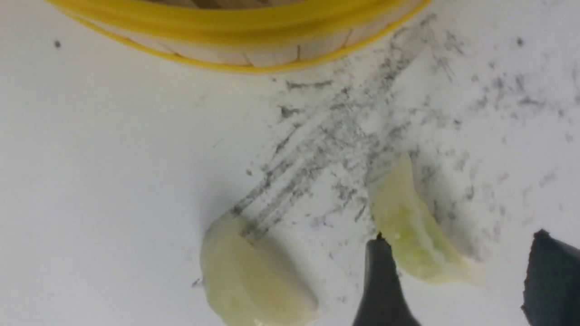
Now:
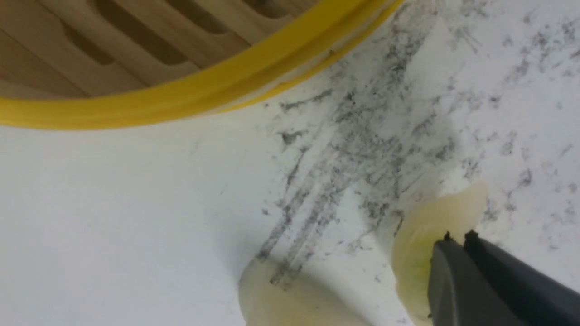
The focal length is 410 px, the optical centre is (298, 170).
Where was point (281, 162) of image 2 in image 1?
[274, 132]
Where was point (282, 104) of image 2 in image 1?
[287, 82]
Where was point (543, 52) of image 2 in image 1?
[499, 94]
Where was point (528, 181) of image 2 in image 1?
[470, 197]
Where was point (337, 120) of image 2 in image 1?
[331, 108]
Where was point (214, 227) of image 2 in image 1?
[197, 176]
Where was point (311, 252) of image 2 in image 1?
[279, 218]
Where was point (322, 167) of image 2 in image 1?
[309, 145]
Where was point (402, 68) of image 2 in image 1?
[392, 78]
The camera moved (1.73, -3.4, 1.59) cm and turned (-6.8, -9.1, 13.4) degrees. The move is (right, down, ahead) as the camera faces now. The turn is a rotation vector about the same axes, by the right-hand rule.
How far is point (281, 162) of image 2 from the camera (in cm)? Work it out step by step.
Same point in image 1: (274, 132)
Lens distortion: small
With the camera's turn undone = (274, 132) rotated by (6.8, 9.1, -13.4) degrees = (325, 81)
Disparity in y = 81 - 162 = -81 px
Pixels from centre = 81 - 170 = -89 px
Depth = (focal length * move down - pixels from centre * move ahead) / disparity = (410 * (-3.4) - (-89) * 1.59) / (-81) = (-1394 - (-141.51)) / (-81) = -1252.49 / (-81) = 15.5 cm
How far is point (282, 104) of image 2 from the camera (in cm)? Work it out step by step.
Same point in image 1: (287, 82)
Lens distortion: small
With the camera's turn undone = (287, 82) rotated by (6.8, 9.1, -13.4) degrees = (326, 27)
Disparity in y = 27 - 104 = -77 px
Pixels from centre = 27 - 170 = -143 px
Depth = (focal length * move down - pixels from centre * move ahead) / disparity = (410 * (-3.4) - (-143) * 1.59) / (-77) = (-1394 - (-227.37)) / (-77) = -1166.63 / (-77) = 15.2 cm
